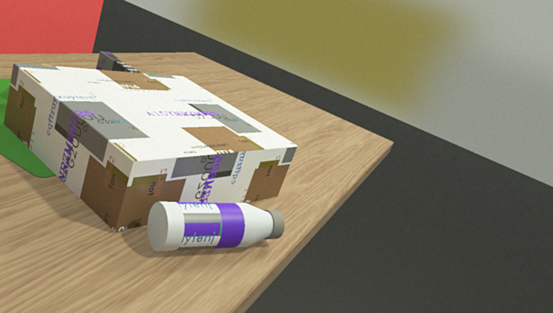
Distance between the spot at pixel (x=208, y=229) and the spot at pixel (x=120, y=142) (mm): 109
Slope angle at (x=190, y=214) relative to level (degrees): 29
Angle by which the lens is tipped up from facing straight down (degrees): 71
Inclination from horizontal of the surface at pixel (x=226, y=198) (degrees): 90
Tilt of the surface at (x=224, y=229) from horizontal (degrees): 67
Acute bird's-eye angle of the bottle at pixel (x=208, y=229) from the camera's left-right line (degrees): 33
